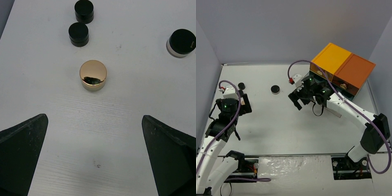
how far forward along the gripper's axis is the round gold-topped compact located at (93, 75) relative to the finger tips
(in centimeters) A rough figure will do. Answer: about 16 cm
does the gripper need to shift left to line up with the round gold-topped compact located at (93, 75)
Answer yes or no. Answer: yes
